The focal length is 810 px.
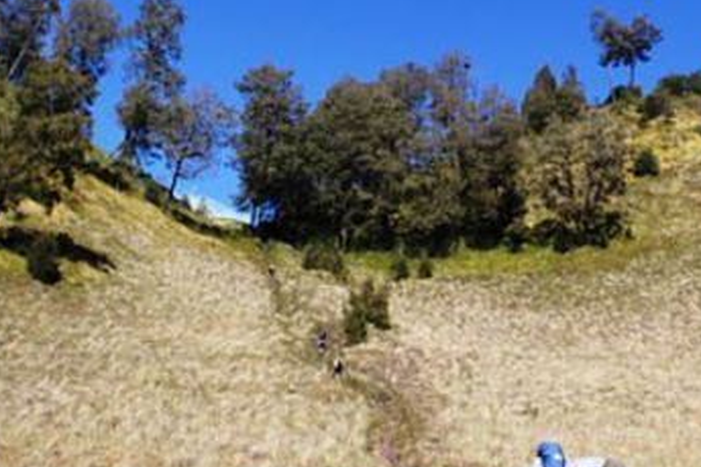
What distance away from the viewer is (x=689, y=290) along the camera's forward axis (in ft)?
159

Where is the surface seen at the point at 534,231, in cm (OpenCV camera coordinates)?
(1444, -18, 6179)

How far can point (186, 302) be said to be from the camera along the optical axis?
139 ft

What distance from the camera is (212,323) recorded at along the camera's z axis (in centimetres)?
3920

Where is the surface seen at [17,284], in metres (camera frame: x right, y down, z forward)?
(-14.49, 2.35, 38.55)

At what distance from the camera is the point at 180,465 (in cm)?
1674

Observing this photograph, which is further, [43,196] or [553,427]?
[43,196]

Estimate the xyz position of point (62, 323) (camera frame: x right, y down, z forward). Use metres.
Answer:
(-11.66, 3.77, 35.47)

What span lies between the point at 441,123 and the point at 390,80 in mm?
7895

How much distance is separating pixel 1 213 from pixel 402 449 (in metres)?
32.5

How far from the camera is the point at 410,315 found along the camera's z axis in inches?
1781

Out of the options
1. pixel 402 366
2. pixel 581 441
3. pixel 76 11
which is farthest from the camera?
pixel 76 11

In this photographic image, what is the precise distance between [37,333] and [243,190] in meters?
38.9

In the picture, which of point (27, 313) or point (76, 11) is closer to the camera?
point (27, 313)

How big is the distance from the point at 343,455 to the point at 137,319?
22334 mm

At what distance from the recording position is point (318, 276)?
181 ft

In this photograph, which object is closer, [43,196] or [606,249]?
[43,196]

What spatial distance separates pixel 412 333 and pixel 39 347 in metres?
16.5

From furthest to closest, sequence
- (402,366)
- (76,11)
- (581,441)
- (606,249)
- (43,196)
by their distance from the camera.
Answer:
(76,11) > (606,249) > (43,196) > (402,366) > (581,441)

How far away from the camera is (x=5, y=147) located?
41507mm

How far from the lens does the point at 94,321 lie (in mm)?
36817

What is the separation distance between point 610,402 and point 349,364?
1143 cm

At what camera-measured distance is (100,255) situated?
46098mm
